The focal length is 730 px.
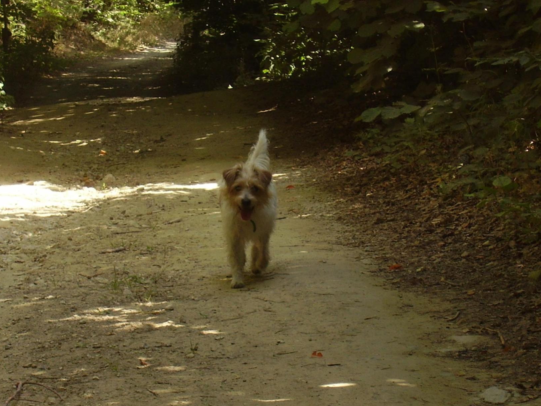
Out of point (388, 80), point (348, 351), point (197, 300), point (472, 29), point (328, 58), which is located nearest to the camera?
point (348, 351)

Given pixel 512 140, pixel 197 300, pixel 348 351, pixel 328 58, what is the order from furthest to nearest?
pixel 328 58
pixel 512 140
pixel 197 300
pixel 348 351

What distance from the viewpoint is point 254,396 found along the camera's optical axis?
4705 millimetres

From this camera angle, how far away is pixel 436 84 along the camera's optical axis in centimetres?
1176

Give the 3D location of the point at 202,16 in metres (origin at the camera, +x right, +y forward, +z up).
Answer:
(-1.99, 21.55, 5.46)

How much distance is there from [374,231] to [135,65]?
71.0 ft

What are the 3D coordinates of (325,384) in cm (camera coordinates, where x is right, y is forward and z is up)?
(36, 480, -119)

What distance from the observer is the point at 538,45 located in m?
8.34

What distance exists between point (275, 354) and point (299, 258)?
267cm

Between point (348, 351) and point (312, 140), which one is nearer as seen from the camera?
point (348, 351)

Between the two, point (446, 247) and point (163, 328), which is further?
point (446, 247)

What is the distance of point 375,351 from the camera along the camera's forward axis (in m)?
5.35

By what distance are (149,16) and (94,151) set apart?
81.7 ft

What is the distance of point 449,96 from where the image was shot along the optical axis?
352 inches

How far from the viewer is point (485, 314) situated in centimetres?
605

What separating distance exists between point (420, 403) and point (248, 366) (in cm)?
129

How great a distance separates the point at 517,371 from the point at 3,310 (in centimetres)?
445

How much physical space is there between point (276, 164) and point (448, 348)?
8.80 meters

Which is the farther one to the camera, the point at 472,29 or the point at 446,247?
the point at 472,29

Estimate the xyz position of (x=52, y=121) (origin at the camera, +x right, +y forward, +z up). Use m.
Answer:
(-5.29, 17.79, 1.99)

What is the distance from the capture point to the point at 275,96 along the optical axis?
62.5ft

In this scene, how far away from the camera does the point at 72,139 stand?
16.4 m

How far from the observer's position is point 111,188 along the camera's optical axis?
12.6 metres
